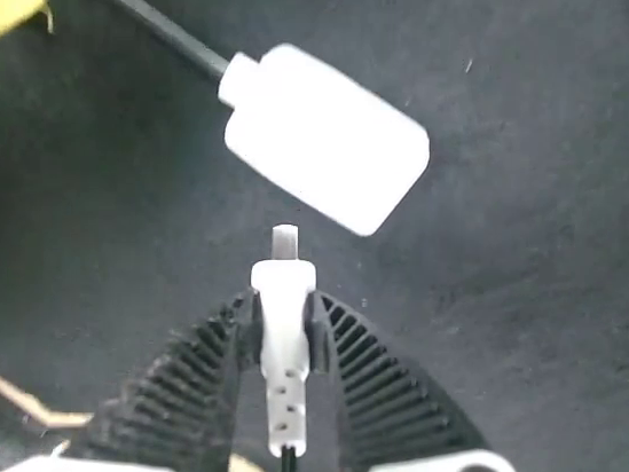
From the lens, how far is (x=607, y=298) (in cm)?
17.4

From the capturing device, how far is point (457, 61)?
0.14 metres

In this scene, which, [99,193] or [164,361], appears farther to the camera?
[99,193]

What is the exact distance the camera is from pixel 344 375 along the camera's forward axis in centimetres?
9.8

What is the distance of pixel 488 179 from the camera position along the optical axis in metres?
0.16

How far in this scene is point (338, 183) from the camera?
5.71 inches

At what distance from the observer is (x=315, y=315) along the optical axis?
4.57 inches

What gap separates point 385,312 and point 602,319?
73 mm

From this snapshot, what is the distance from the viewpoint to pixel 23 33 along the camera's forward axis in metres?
0.14

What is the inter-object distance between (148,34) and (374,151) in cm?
6.9

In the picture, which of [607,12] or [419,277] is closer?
[607,12]

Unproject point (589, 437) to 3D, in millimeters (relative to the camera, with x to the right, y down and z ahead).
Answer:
(108, 79, 205)

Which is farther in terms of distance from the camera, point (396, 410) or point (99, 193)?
point (99, 193)

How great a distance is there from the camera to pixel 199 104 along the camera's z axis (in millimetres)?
150

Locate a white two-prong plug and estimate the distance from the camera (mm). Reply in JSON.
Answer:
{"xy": [284, 361], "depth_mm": 120}

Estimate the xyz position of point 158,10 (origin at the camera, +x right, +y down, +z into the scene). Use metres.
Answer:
(-0.041, -0.059, 0.138)

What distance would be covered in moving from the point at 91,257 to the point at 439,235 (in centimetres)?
11.7

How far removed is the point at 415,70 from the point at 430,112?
13 mm

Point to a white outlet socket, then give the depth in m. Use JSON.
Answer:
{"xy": [328, 139], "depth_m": 0.141}
